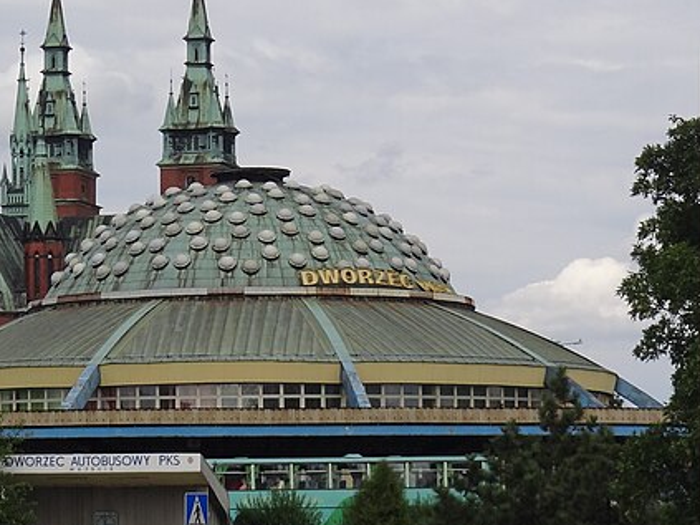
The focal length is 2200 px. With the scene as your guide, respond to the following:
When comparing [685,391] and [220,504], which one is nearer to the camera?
[685,391]

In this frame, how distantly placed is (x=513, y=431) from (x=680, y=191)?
1091 cm

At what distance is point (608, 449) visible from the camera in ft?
171

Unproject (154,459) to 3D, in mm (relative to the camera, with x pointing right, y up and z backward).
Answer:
(-4917, -4961, -55362)

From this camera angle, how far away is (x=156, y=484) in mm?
57257

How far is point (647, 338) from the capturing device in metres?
44.9

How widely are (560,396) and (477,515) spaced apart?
21.5ft

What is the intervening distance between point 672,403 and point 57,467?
18.6 m

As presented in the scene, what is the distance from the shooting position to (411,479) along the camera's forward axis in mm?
80106

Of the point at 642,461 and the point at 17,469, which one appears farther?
the point at 17,469

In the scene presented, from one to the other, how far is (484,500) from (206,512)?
59.4 feet

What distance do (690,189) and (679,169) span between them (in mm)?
496

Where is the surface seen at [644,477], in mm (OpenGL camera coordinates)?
(6041, -4415, -45706)

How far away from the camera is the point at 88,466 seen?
56.4m

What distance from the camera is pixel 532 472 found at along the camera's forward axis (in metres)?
51.6

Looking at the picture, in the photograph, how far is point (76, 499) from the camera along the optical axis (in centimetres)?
5800

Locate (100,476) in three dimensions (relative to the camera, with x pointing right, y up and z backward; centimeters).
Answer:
(-644, -551, -5661)

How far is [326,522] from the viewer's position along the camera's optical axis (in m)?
75.9

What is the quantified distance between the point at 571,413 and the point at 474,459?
112 inches

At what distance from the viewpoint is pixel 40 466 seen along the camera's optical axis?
2249 inches
